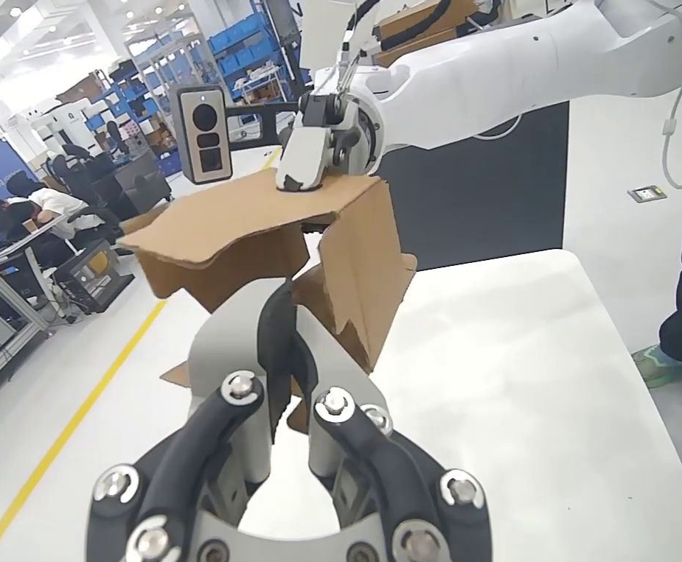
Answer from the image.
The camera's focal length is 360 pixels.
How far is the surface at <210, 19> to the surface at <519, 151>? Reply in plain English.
Roughly 7.53 m in a straight line.
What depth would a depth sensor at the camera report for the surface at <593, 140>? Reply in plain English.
Around 2.32 m.
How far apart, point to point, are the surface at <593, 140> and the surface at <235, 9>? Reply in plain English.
Close to 6.72 m.
